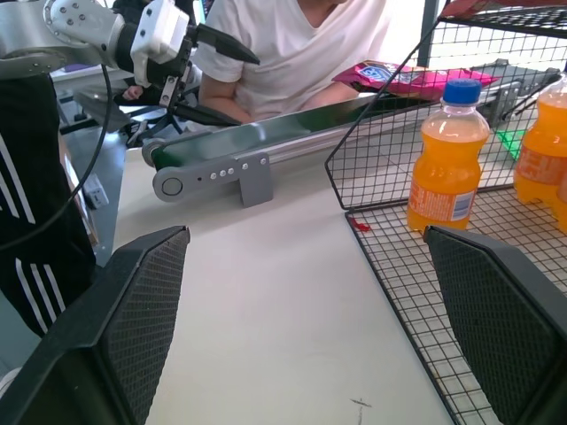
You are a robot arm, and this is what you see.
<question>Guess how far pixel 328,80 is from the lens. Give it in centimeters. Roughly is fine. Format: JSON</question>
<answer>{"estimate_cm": 87}</answer>
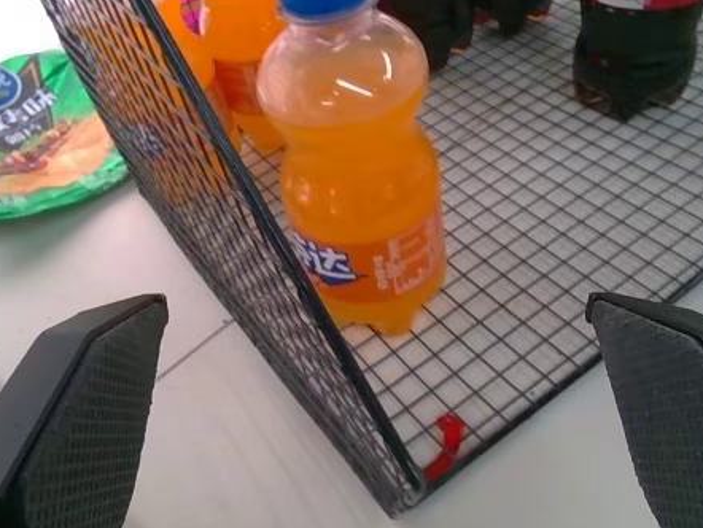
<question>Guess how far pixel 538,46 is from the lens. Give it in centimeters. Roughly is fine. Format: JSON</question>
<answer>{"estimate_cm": 41}</answer>
